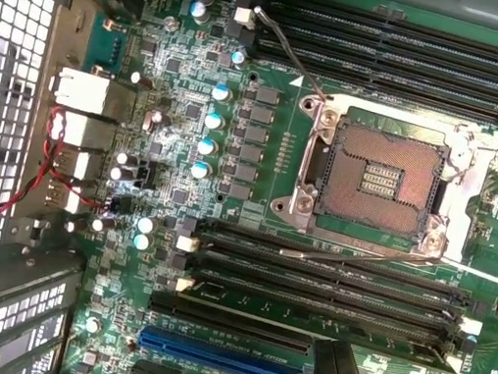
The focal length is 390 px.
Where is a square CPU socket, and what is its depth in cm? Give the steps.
Location: (379, 182)
Opposite edges: (328, 165), (434, 195)
Apparent size = √((434 − 328)² + (195 − 165)²) = 110 px
True size ≈ 5.8 cm
Distance = focal length × true size / apparent size = 390 × 5.8 / 110 = 20.6 cm
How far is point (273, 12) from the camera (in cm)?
19.9
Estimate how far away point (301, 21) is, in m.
0.20
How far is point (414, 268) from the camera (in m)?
0.21
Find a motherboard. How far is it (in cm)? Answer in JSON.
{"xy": [447, 150], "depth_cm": 19.9}
